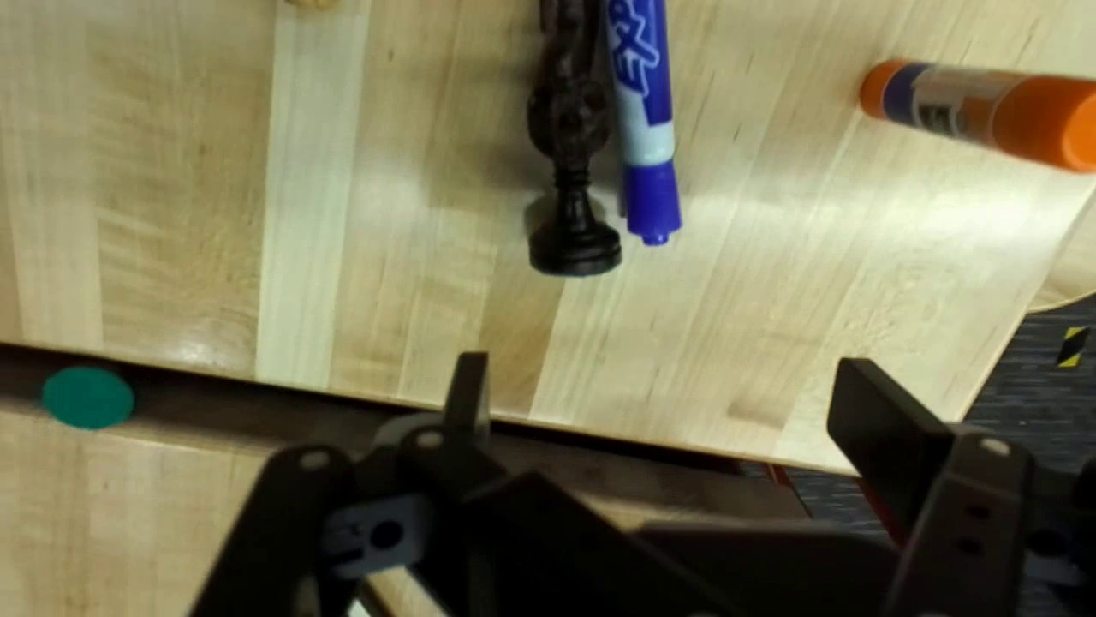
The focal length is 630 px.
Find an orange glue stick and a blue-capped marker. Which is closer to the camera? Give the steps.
Orange glue stick: at (975, 110), depth ≈ 15.8 cm
Blue-capped marker: at (646, 128), depth ≈ 19.0 cm
Compare the depths: 15.8 < 19.0
Closer: orange glue stick
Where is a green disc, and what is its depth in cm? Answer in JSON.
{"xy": [86, 397], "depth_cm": 22.6}
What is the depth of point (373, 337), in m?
0.230
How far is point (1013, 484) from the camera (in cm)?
10.1
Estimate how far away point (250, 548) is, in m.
0.086
